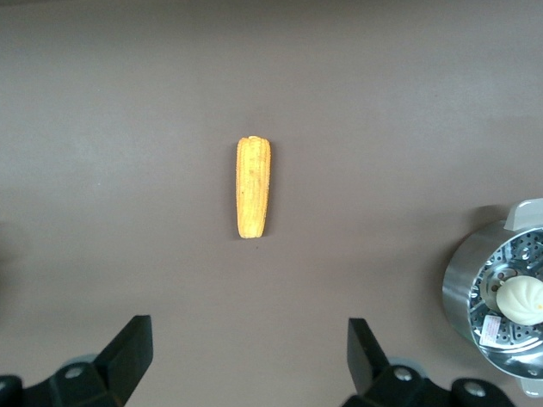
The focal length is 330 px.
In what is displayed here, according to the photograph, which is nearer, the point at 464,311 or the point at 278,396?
the point at 464,311

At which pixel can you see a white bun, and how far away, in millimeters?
[521,300], 522 millimeters

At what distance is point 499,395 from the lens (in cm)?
9.4

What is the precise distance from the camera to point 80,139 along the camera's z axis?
0.534 m

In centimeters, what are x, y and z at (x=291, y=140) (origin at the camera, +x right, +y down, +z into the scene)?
(3.2, -10.1, 53.7)

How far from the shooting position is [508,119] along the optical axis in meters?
0.537

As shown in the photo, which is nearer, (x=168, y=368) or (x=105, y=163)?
(x=105, y=163)

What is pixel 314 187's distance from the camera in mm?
546

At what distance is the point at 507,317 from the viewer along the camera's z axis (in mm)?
565

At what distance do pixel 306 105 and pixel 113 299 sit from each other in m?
0.456

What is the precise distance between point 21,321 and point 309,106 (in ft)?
1.981

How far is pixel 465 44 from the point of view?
1.721 ft

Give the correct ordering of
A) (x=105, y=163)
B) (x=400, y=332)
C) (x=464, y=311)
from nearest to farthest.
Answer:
(x=464, y=311)
(x=105, y=163)
(x=400, y=332)

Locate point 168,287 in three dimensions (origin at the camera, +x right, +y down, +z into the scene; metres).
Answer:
(-0.174, 0.142, 0.561)

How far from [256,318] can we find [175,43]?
1.534 feet

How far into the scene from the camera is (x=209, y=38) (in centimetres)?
52.0

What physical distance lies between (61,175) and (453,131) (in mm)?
642

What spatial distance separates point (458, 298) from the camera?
51.4 centimetres
